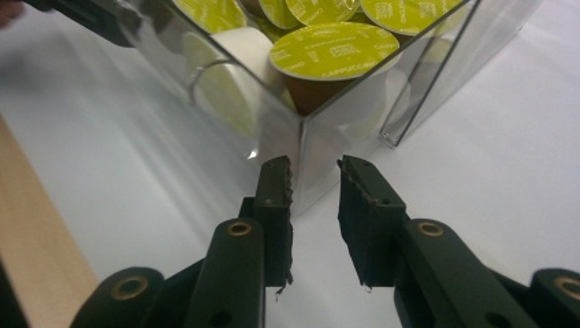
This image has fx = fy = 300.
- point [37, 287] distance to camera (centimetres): 17
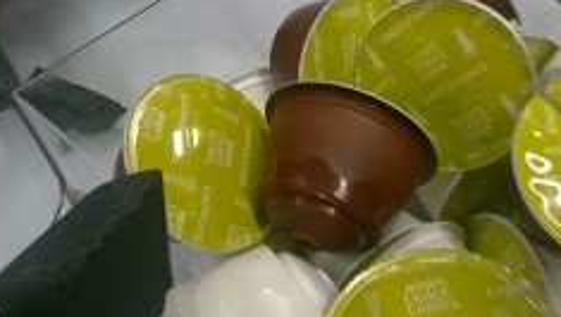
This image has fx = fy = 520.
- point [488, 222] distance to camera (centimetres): 15
